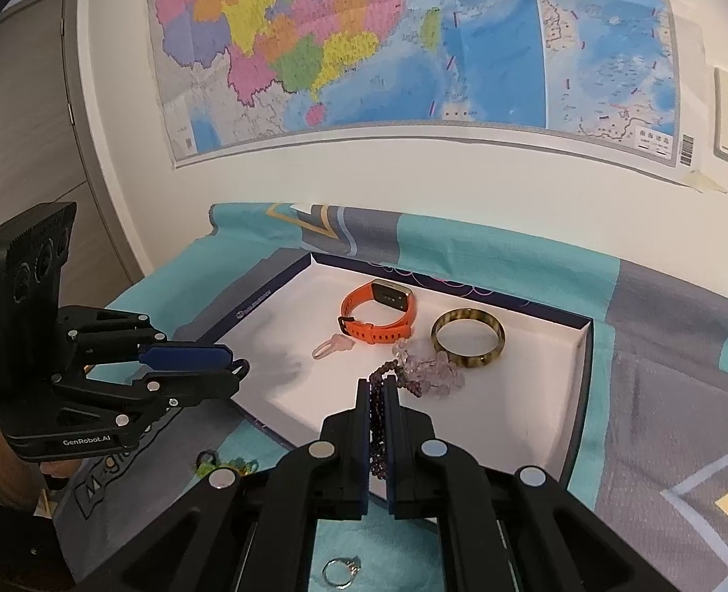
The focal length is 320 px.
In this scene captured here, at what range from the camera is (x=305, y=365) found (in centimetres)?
26.1

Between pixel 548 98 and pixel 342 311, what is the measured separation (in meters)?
0.28

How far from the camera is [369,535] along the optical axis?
14.4 centimetres

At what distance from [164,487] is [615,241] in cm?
46.0

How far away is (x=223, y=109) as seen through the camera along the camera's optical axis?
449 millimetres

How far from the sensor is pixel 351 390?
23.3 centimetres

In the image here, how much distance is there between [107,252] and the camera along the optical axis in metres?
1.08

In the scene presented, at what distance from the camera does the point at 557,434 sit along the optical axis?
0.556 feet

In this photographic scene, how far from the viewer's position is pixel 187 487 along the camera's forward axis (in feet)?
0.58

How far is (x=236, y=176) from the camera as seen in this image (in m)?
0.53

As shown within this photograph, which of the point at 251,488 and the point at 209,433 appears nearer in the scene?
the point at 251,488

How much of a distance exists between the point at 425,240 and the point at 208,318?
0.883 feet

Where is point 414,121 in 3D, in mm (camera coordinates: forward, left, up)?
(305, -53, 190)

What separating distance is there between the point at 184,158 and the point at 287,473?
2.513ft

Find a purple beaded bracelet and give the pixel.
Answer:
[380,418]

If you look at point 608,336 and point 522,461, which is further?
point 608,336

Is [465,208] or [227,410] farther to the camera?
[465,208]

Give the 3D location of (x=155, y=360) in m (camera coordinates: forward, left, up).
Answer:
(0.161, 0.128, -0.038)
